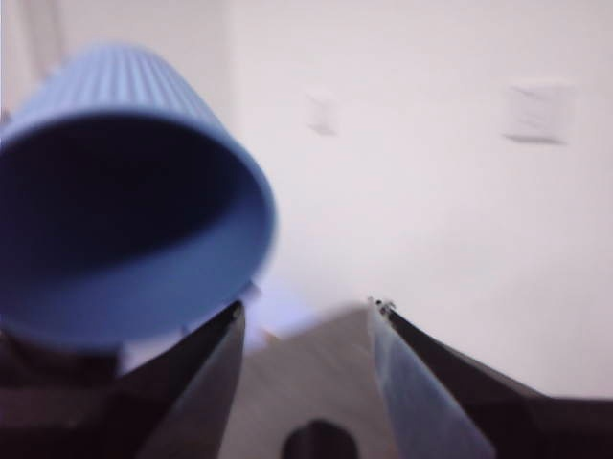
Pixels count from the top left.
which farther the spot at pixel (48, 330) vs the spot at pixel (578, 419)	the spot at pixel (48, 330)
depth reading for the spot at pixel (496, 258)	80.4 centimetres
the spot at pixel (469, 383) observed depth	8.6 centimetres
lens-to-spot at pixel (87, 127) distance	20.6 centimetres
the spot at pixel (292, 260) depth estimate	137.9 centimetres
